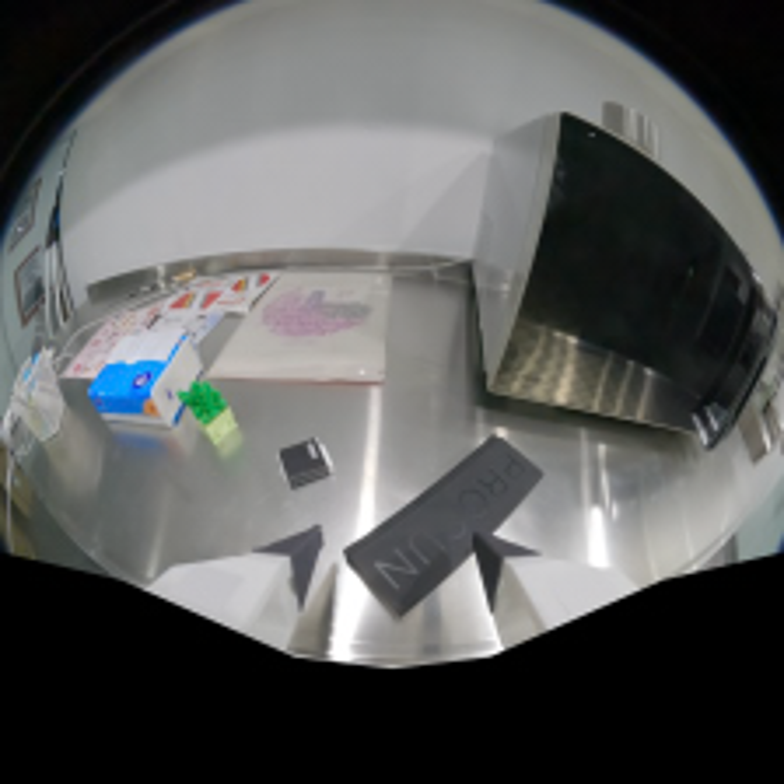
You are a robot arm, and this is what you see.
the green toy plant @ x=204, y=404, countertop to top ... 5.8 cm
